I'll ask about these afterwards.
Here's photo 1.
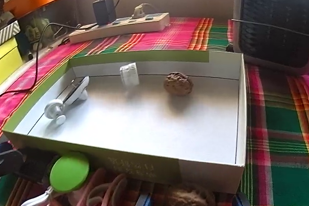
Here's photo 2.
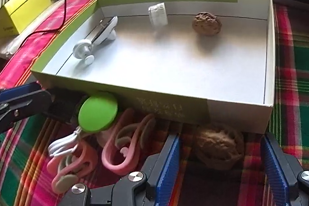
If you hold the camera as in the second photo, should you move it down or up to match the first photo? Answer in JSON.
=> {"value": "up"}
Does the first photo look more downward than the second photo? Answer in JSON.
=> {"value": "no"}
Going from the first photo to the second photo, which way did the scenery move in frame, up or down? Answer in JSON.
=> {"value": "up"}
